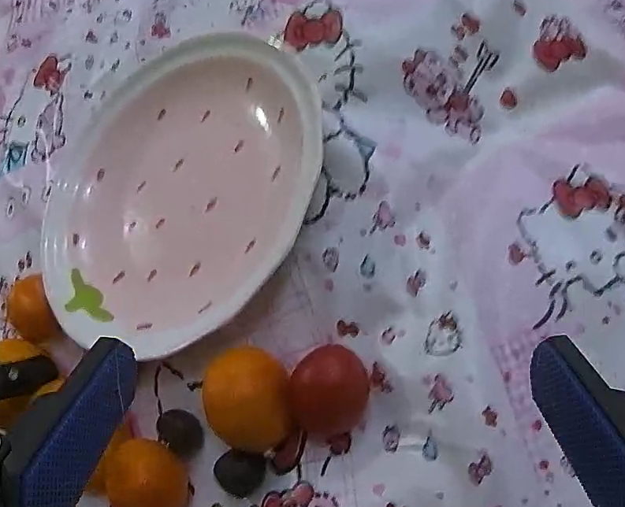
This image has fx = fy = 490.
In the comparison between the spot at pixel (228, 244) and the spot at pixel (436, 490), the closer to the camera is the spot at pixel (436, 490).
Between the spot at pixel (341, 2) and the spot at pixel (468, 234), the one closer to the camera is the spot at pixel (468, 234).
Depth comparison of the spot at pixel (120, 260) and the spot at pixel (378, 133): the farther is the spot at pixel (120, 260).
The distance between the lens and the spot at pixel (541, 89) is 0.20 m.
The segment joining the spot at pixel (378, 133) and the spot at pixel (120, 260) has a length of 0.17 m.
